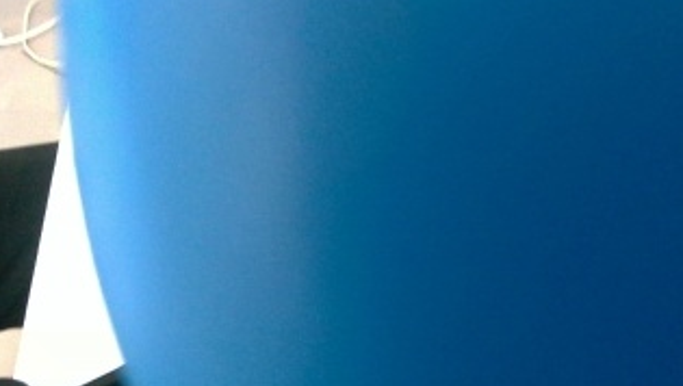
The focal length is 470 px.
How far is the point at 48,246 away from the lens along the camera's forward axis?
0.682 ft

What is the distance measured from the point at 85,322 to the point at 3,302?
300 millimetres

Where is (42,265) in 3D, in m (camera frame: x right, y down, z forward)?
(-0.121, 0.030, 0.202)

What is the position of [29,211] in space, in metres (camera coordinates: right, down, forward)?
(-0.267, 0.016, 0.428)

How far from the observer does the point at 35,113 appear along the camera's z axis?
1.29 meters

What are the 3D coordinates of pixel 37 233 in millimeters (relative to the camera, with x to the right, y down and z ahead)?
(-259, 35, 425)

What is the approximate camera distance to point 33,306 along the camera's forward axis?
191 millimetres

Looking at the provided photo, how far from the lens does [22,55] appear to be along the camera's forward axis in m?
1.46

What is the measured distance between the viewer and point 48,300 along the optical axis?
0.629ft

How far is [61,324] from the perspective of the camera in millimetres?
184

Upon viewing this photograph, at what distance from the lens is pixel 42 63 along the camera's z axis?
1.42 m

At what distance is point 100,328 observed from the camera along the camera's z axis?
182 millimetres

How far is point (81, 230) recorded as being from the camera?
212 millimetres
